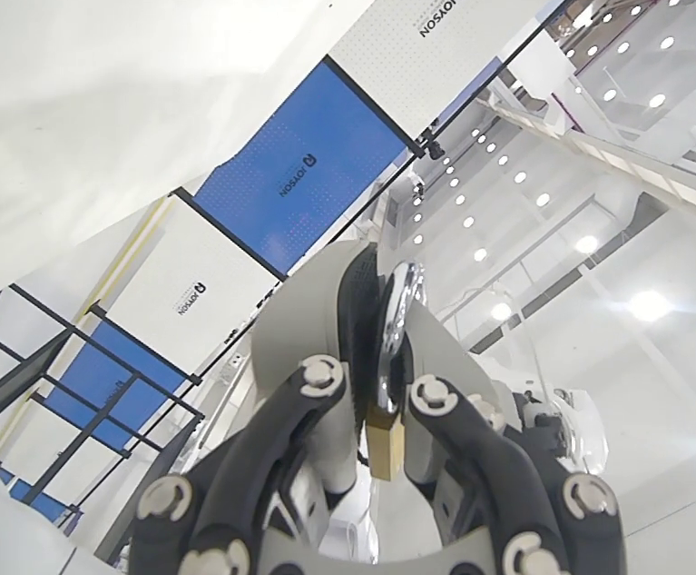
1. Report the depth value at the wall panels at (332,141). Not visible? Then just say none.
Around 3.06 metres.
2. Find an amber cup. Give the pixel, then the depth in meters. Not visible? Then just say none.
none
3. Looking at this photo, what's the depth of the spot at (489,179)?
Around 8.60 metres.
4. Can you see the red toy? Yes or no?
No
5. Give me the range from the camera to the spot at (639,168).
Depth: 6.59 metres.
